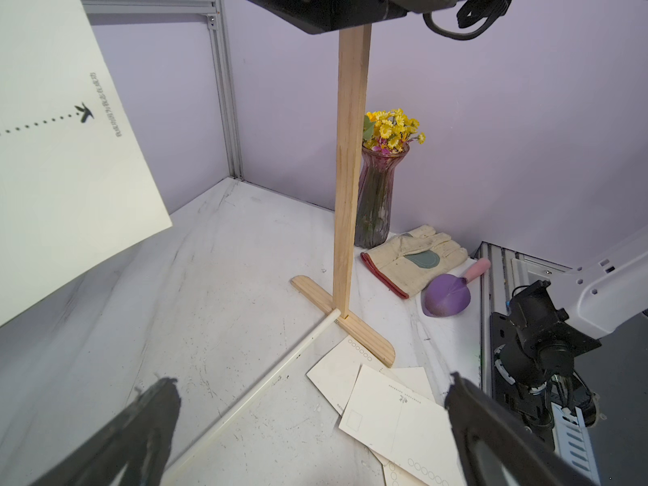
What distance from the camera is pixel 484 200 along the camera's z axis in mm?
628

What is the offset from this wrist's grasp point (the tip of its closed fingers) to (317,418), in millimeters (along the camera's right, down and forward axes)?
(-7, 171, 272)

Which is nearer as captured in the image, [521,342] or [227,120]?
[521,342]

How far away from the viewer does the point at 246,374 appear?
403 mm

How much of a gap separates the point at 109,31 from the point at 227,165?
1.358 feet

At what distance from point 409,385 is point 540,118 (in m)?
0.506

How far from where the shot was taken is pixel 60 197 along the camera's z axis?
0.129 meters

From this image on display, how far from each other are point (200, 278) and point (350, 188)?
35.6cm

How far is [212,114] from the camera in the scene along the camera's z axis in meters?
0.718

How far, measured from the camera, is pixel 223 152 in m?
0.805

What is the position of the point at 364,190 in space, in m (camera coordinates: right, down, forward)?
(0.083, -0.102, 0.571)

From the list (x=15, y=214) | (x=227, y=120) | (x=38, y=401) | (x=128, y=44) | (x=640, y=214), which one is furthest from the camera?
(x=227, y=120)

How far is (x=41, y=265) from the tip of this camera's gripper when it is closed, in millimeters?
145

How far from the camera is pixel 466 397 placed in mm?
90

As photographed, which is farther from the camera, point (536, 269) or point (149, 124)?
point (536, 269)

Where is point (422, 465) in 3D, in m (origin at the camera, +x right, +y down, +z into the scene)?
(0.121, 0.255, 0.341)

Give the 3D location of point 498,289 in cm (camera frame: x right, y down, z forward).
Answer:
(36.1, 9.0, 57.4)

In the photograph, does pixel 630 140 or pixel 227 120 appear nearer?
pixel 630 140

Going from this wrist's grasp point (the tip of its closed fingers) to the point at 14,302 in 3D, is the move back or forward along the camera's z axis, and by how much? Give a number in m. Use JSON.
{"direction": "forward", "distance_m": 0.029}

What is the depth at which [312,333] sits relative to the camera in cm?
45.7

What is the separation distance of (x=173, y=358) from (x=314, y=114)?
1.864 feet

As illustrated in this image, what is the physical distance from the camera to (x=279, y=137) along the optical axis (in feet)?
2.449

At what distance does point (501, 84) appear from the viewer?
50.4 cm

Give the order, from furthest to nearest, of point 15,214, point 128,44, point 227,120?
point 227,120
point 128,44
point 15,214

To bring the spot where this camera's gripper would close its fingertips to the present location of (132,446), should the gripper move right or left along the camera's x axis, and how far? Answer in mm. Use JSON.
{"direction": "left", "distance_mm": 47}

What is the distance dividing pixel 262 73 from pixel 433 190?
0.496 m

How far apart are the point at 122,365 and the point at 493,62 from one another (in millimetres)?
768
